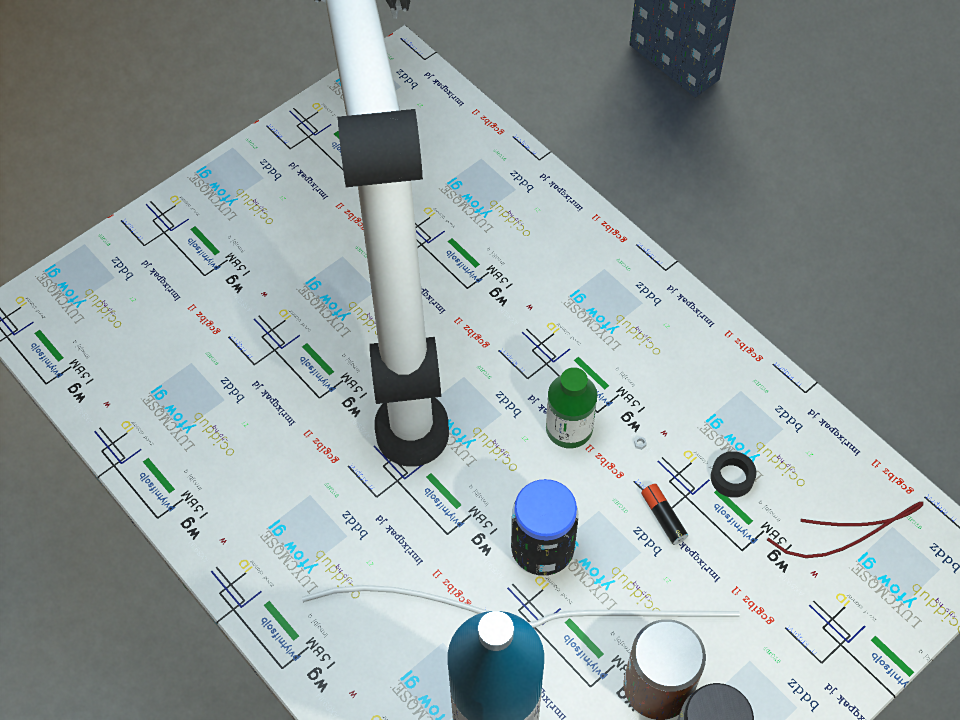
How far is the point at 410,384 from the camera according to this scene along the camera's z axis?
147.6cm

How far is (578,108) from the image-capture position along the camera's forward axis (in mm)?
2951

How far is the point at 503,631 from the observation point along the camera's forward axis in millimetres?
1194

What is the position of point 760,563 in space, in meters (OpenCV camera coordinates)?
(0.312, 0.226, 1.553)

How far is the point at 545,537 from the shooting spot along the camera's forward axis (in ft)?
4.777

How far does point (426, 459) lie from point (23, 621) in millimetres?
1121

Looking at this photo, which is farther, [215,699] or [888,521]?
[215,699]

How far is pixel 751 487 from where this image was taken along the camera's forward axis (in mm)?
1593

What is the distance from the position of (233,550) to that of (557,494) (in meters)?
0.377

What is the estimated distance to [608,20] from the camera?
3075mm

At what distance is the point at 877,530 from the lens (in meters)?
1.567

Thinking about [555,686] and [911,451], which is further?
[911,451]

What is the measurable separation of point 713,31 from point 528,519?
5.349 feet

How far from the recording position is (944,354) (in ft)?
8.670

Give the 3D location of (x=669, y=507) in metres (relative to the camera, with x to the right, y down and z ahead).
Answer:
(0.213, 0.165, 1.567)

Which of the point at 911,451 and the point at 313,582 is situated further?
the point at 911,451

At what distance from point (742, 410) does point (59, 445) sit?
55.89 inches
